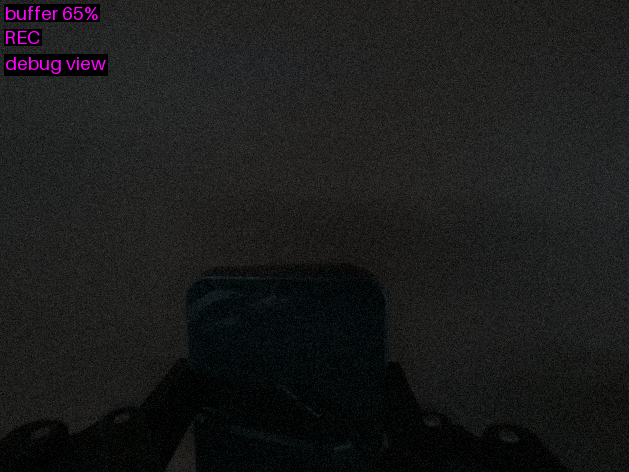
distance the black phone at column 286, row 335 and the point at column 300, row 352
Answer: 0.8 cm
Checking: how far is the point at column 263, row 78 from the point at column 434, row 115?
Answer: 6.4 cm
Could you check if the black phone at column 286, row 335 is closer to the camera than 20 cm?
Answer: yes
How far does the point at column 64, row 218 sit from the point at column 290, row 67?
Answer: 10.3 cm
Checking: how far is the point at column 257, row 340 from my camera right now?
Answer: 13.7 cm
